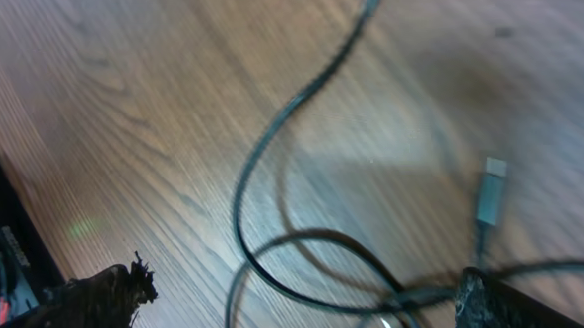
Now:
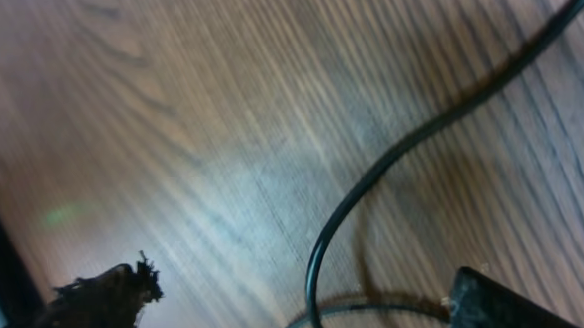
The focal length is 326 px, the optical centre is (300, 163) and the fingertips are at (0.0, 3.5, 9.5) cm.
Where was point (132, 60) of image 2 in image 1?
[118, 92]
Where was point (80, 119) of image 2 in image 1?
[88, 141]
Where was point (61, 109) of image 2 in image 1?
[75, 136]
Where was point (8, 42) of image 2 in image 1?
[36, 92]
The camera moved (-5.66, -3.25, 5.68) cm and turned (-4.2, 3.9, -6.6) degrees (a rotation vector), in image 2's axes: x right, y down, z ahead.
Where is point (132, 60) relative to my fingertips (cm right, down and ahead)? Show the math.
Same point in image 1: (118, 92)
Lens distortion: small
Corrected for the turn = (118, 92) rotated by (4.2, -3.9, 6.6) degrees = (95, 40)
Parallax in x = 95 - 132 = -37 px
Pixels from centre = 95 - 300 = -205 px
Depth = (focal length × move right - pixels from centre × move ahead) / parallax = (326 × (-5.66) - (-205) × 5.68) / (-37) = (-1845.16 - (-1164.4)) / (-37) = -680.76 / (-37) = 18.4 cm
Right of the camera = (x - centre x) × depth / focal length = (132 - 300) × 18.4 / 326 = -9.5 cm
Down from the camera = (y - centre y) × depth / focal length = (60 - 163) × 18.4 / 326 = -5.8 cm
Offset = (right, down, depth) - fingertips = (-9.5, -5.8, 18.4) - (0.0, 3.5, 9.5) = (-9.5, -9.3, 8.9) cm
Between the fingers? no
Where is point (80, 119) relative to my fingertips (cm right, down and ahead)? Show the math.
Same point in image 1: (88, 141)
Lens distortion: small
Corrected for the turn = (88, 141) rotated by (4.2, -3.9, 6.6) degrees = (58, 88)
Parallax in y = 88 - 119 = -31 px
Pixels from centre = 88 - 163 = -75 px
Depth = (focal length × move down - pixels from centre × move ahead) / parallax = (326 × (-3.25) - (-75) × 5.68) / (-31) = (-1059.5 - (-426)) / (-31) = -633.5 / (-31) = 20.4 cm
Right of the camera ≈ -13.9 cm
Down from the camera ≈ -2.8 cm
Offset = (right, down, depth) - fingertips = (-13.9, -2.8, 20.4) - (0.0, 3.5, 9.5) = (-13.9, -6.3, 10.9) cm
Between the fingers? no
